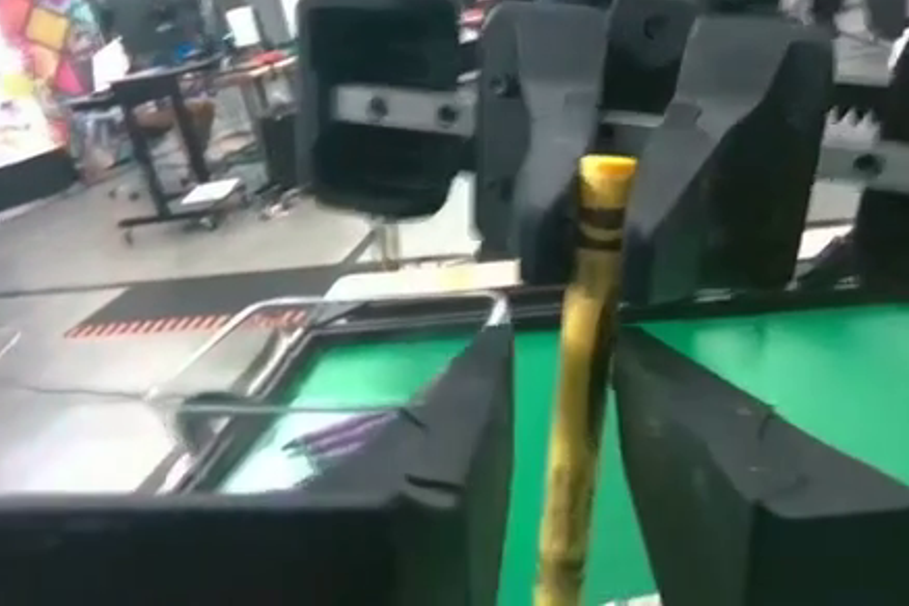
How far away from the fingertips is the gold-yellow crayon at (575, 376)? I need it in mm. approximately 5 mm
